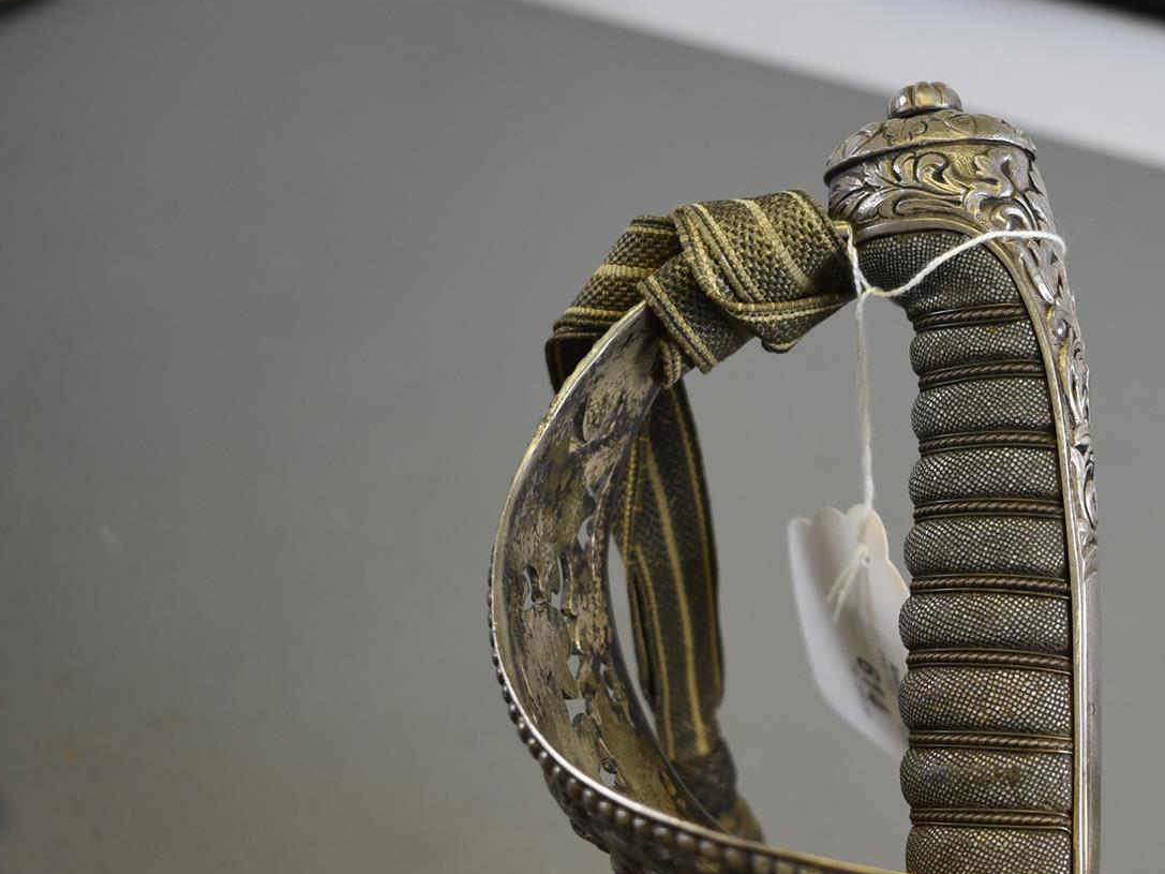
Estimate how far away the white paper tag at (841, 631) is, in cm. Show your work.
Opposite edges: (859, 503), (895, 757)
True size ≈ 4.4 cm
Size in the image = √((895 - 859)² + (757 - 503)²) = 257 px
Focal length ≈ 2650 px
Depth = focal length · true size / size in the image = 2650 · 4.4 / 257 = 45.4 cm
